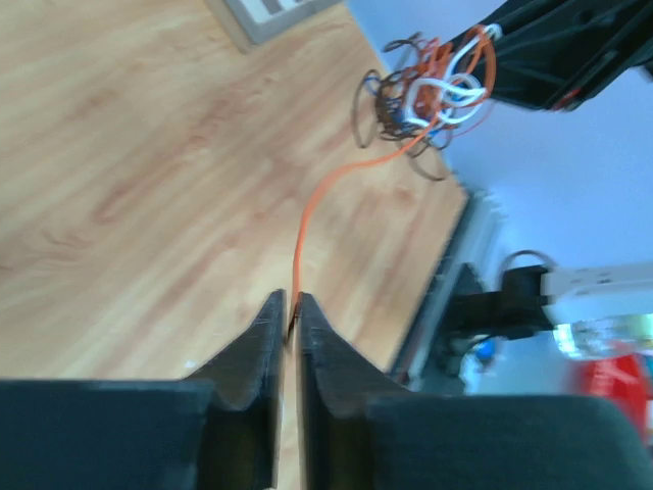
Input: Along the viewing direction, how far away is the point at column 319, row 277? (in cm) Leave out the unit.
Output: 52.7
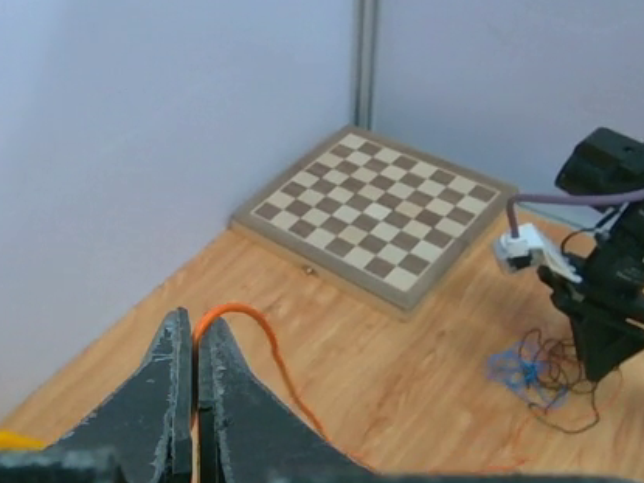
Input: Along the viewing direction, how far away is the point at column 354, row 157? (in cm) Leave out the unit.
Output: 105.3
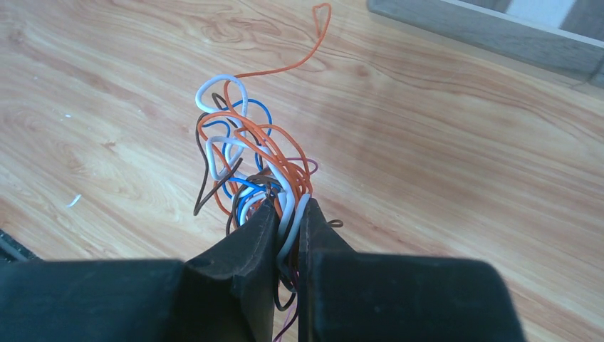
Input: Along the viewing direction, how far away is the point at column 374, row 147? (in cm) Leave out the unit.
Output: 24.8
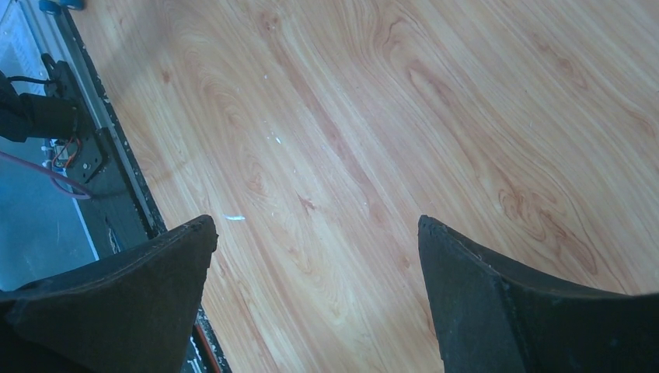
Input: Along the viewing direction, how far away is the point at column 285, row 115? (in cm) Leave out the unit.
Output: 34.7
